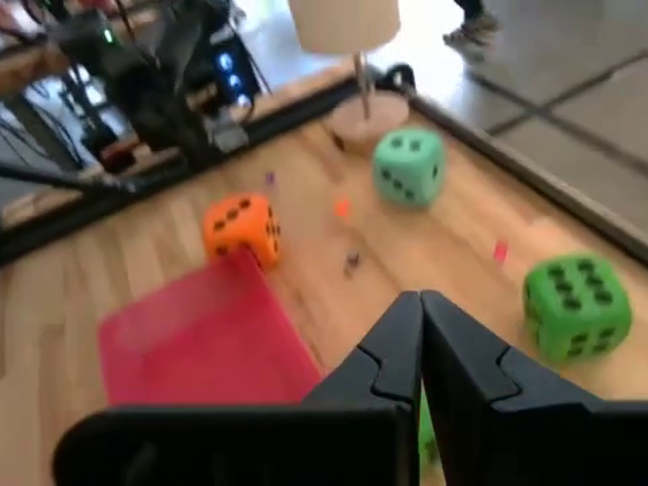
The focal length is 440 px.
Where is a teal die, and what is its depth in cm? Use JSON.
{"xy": [409, 149], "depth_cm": 59.4}
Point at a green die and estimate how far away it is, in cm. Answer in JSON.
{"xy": [574, 296], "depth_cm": 39.5}
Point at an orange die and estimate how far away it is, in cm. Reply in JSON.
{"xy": [239, 224], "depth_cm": 54.5}
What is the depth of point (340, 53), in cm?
60.9
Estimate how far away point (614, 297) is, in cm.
39.1
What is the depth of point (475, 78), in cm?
253.3
